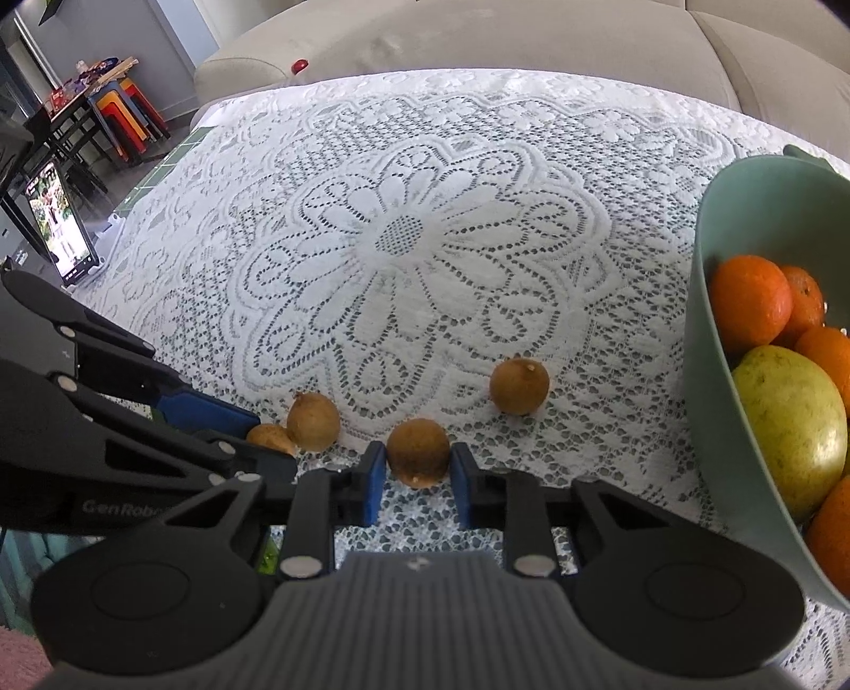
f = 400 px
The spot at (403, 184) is 0.0 centimeters above the table.
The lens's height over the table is 17.2 centimeters.
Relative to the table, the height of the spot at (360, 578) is 11.5 centimeters.
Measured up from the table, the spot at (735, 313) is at 4.7 centimeters.
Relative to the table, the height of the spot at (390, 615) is 11.9 centimeters.
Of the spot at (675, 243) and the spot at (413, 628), the spot at (675, 243) is lower.
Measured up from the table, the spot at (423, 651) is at 12.3 centimeters.
